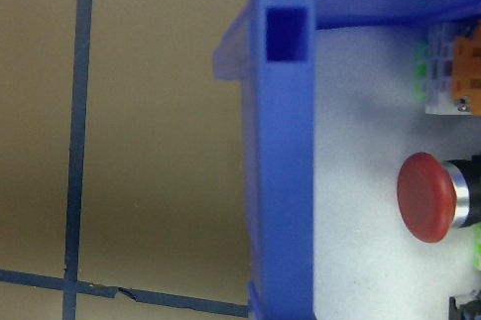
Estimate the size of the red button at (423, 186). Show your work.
Real size ≈ 4.7 cm
Edge pixels: (415, 153), (437, 241)
Size in pixels = √((437 - 415)² + (241 - 153)²) = 91 px
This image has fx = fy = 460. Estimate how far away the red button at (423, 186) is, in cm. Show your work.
Depth = focal length × real size / size in pixels = 460 × 4.7 / 91 = 23.8 cm
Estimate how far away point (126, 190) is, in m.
0.317
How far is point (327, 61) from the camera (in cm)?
24.9
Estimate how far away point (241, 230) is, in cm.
31.9
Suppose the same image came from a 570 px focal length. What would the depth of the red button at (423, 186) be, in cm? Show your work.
Depth = focal length × real size / size in pixels = 570 × 4.7 / 91 = 29.4 cm
